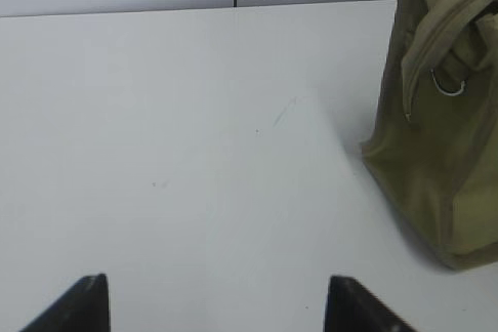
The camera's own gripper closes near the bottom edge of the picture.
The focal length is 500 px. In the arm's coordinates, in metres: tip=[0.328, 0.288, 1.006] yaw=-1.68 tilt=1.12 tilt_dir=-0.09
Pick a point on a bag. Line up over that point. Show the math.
Bag: at (448, 153)
Spot straight below the gripper: below the picture
Offset right in the picture ≈ 0.178 m
Offset up in the picture ≈ 0.230 m
Picture right, in the arm's axes = (cos(yaw), sin(yaw)) = (cos(-1.68), sin(-1.68)) = (-0.109, -0.994)
Picture up, in the arm's axes = (-sin(yaw), cos(yaw)) = (0.994, -0.109)
Move = offset right × picture right + offset up × picture up = 0.178 × (-0.109, -0.994) + 0.230 × (0.994, -0.109) = (0.209, -0.202) m
New position = tip + move = (0.328, 0.288) + (0.209, -0.202) = (0.537, 0.086) m
Distance to move = √(0.209² + (-0.202)²) = 0.291 m
Lined up before moving (within 0.02 m)? 0.291 ≥ 0.02, so no
